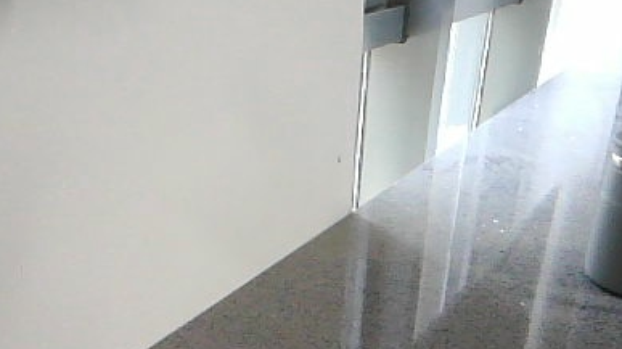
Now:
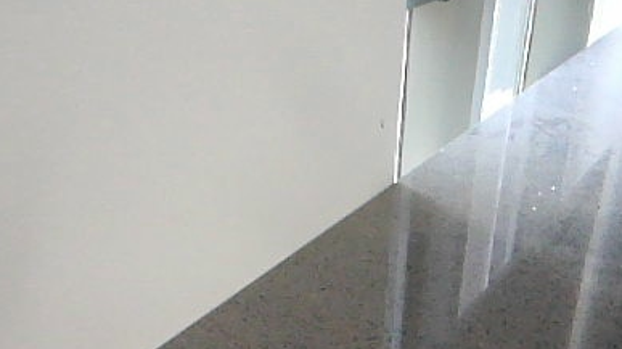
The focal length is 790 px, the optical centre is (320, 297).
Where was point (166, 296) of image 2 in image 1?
[137, 314]
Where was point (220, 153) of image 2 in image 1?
[189, 184]
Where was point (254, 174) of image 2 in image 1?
[220, 203]
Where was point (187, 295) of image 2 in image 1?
[156, 313]
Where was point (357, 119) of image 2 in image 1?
[315, 155]
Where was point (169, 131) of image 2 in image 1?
[144, 163]
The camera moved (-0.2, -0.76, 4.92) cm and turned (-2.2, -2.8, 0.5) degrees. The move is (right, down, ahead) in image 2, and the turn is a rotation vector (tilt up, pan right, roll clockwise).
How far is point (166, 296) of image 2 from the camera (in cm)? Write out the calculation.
Match in image 1: (137, 314)
Lens distortion: small
With the camera's turn undone = (137, 314) rotated by (2.2, 2.8, -0.5) degrees = (177, 285)
Parallax in x = 177 - 166 = 11 px
Pixels from centre = 177 - 320 = -143 px
Depth = (focal length × move right - pixels from centre × move ahead) / parallax = (790 × (-0.2) - (-143) × 4.92) / 11 = (-158 - (-703.56)) / 11 = 545.56 / 11 = 49.6 cm
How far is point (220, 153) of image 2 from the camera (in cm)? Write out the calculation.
Match in image 1: (189, 184)
Lens distortion: small
With the camera's turn undone = (189, 184) rotated by (2.2, 2.8, -0.5) degrees = (227, 155)
Parallax in x = 227 - 220 = 7 px, too small to triangulate
Estimated depth ≈ 50.0 cm
